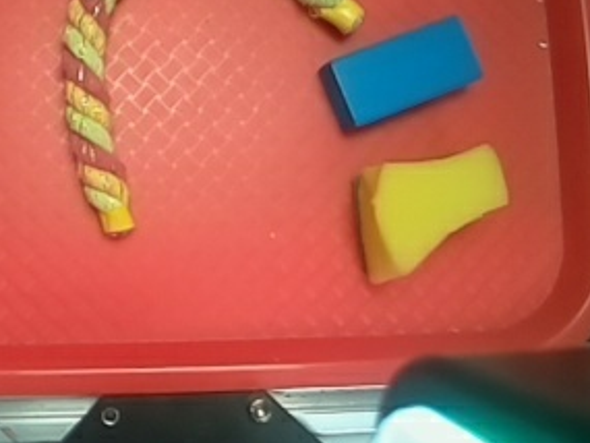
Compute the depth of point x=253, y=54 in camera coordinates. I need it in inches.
11.6in.

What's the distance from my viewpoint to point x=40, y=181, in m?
0.269m.

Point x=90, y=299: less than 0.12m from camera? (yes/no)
No.

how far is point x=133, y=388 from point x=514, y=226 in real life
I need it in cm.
17.7cm.

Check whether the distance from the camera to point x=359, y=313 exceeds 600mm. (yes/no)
No.

